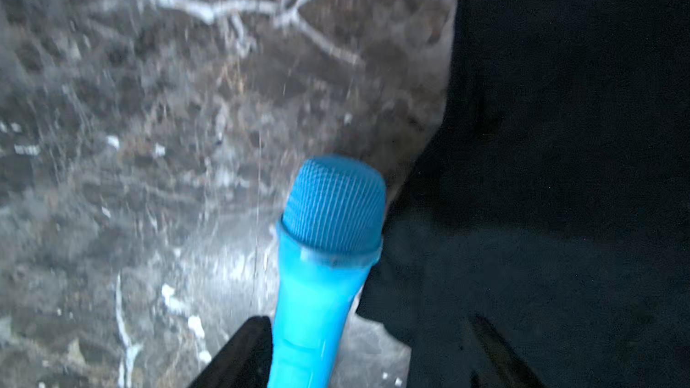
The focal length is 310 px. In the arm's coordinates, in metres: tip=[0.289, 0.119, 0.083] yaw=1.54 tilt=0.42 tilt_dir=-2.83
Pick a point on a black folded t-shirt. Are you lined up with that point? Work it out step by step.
Black folded t-shirt: at (617, 107)
Spot straight below the gripper: (376, 273)
Offset right in the picture ≈ 0.105 m
Offset up in the picture ≈ 0.066 m
Picture right, in the arm's axes = (cos(yaw), sin(yaw)) = (cos(1.54), sin(1.54)) = (0.031, 1.000)
Picture up, in the arm's axes = (-sin(yaw), cos(yaw)) = (-1.000, 0.031)
Move = offset right × picture right + offset up × picture up = 0.105 × (0.031, 1.000) + 0.066 × (-1.000, 0.031) = (-0.063, 0.107) m
Goal = tip + move = (0.289, 0.119) + (-0.063, 0.107) = (0.226, 0.226) m
Distance to move = √((-0.063)² + 0.107²) = 0.124 m
Lined up (within 0.02 m)? 0.124 ≥ 0.02, so no
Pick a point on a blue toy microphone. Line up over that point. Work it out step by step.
Blue toy microphone: at (331, 227)
Spot straight below the gripper: (376, 273)
Offset right in the picture ≈ -0.017 m
Offset up in the picture ≈ 0.020 m
Picture right, in the arm's axes = (cos(yaw), sin(yaw)) = (cos(1.54), sin(1.54)) = (0.031, 1.000)
Picture up, in the arm's axes = (-sin(yaw), cos(yaw)) = (-1.000, 0.031)
Move = offset right × picture right + offset up × picture up = -0.017 × (0.031, 1.000) + 0.020 × (-1.000, 0.031) = (-0.021, -0.016) m
Goal = tip + move = (0.289, 0.119) + (-0.021, -0.016) = (0.268, 0.103) m
Distance to move = √((-0.021)² + (-0.016)²) = 0.026 m
Lined up before moving (within 0.02 m)? 0.026 ≥ 0.02, so no
